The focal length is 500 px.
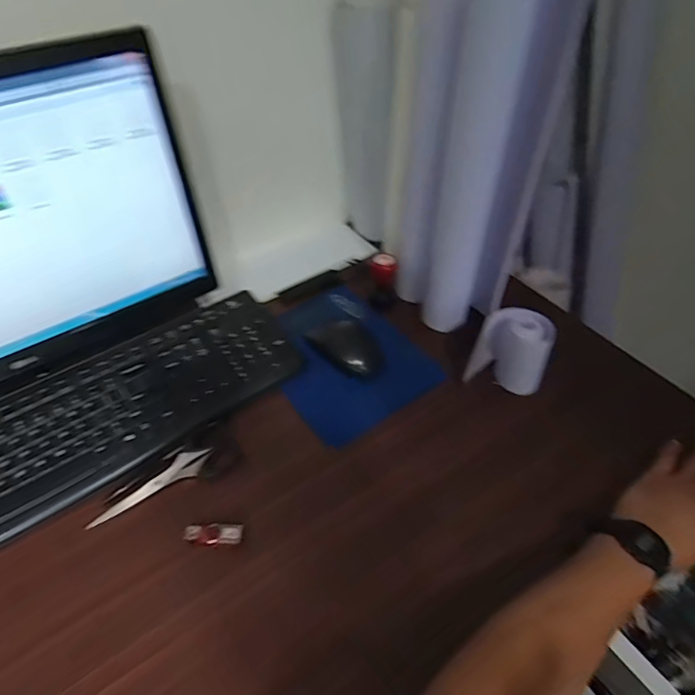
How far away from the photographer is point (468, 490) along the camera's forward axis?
0.655 metres

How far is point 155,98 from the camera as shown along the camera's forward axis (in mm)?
450

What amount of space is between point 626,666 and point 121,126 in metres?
0.666

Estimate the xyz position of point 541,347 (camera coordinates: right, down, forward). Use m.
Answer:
(0.214, 0.000, 0.551)

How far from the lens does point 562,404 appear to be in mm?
598

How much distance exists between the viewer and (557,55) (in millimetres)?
415

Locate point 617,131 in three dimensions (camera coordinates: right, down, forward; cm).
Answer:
(40.6, -32.5, 74.8)

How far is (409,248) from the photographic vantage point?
638mm

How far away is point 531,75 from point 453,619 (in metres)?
0.467

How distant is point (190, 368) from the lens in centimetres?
58.4

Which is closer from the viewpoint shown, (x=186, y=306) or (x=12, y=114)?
(x=12, y=114)

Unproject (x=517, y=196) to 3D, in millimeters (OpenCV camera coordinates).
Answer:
(176, -156, 514)

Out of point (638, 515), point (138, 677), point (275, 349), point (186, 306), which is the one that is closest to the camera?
point (138, 677)

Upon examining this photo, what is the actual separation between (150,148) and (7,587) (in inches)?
16.79

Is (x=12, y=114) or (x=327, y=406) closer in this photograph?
(x=12, y=114)

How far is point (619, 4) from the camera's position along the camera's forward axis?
68.4 cm

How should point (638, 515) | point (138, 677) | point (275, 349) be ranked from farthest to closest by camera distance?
1. point (275, 349)
2. point (638, 515)
3. point (138, 677)

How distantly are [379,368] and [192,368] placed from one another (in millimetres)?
222

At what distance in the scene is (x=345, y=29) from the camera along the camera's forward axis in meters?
0.611

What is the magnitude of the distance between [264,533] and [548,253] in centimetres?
68.4

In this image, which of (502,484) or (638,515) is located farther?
(502,484)

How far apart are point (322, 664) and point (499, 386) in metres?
0.351

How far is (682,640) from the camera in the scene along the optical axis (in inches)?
20.66
